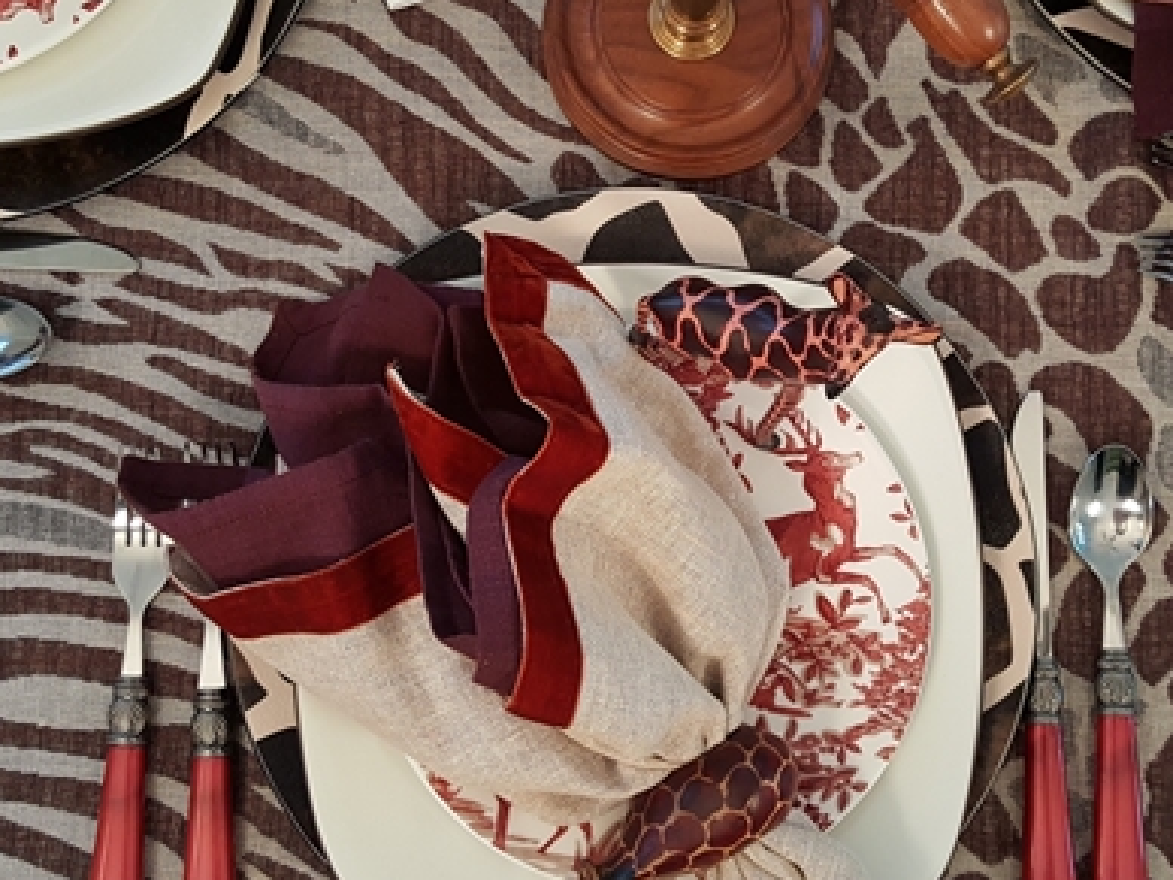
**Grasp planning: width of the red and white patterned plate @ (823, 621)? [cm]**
roughly 20.8cm

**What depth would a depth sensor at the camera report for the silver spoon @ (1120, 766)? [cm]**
roughly 81.6cm

